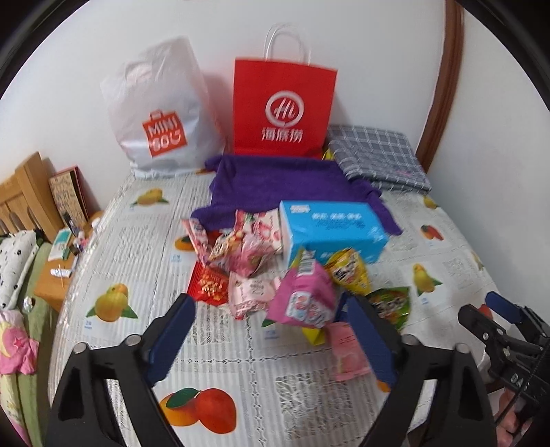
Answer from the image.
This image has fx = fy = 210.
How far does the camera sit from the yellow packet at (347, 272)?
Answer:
It's roughly 25.5 cm from the lens.
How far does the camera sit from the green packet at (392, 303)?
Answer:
It's roughly 21.7 cm from the lens.
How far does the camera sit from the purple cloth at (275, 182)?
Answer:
It's roughly 45.1 cm from the lens.
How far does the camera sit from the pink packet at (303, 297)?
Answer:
It's roughly 19.1 cm from the lens.
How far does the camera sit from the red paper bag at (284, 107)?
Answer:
It's roughly 40.1 cm from the lens.
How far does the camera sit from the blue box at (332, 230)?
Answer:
It's roughly 27.6 cm from the lens.
